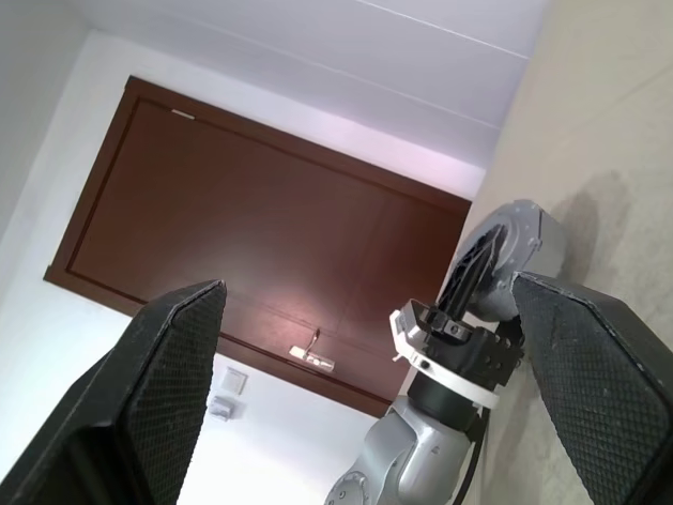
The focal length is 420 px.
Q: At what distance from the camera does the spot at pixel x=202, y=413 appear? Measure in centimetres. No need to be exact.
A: Somewhere near 8cm.
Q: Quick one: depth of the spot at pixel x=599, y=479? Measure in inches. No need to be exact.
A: Looks like 3in.
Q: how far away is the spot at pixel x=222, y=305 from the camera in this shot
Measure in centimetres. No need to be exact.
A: Its depth is about 10cm.
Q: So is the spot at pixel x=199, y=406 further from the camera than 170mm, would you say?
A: no
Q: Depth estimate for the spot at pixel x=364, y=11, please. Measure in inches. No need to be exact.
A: Its depth is about 38in.
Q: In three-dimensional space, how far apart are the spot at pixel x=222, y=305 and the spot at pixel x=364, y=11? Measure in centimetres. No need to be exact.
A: That's roughly 103cm.
